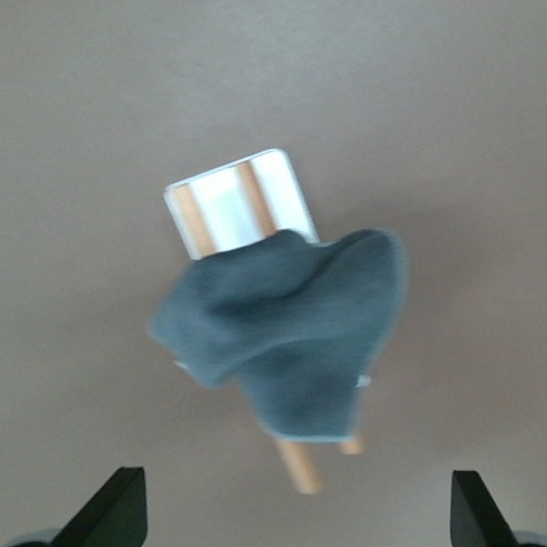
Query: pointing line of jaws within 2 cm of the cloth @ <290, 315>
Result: No.
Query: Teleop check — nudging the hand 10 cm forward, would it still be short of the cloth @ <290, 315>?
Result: Yes.
